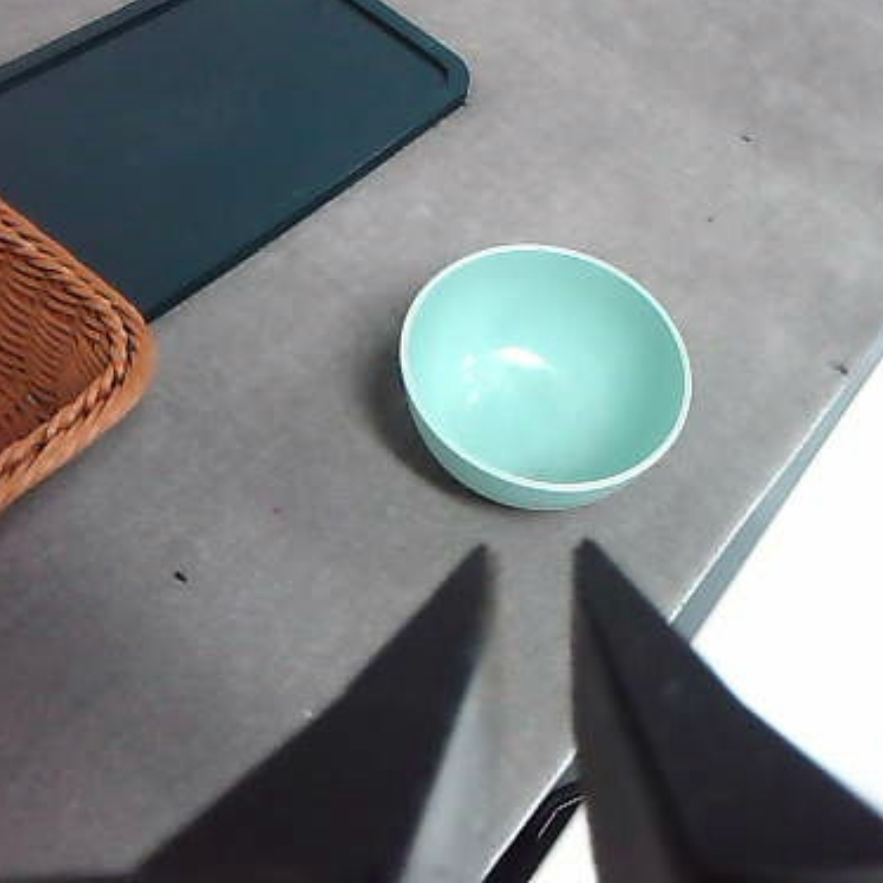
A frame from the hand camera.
[INFO] object width the bowl at [544, 369] (meters): 0.122
[INFO] the bowl at [544, 369] observed depth (meters): 0.491
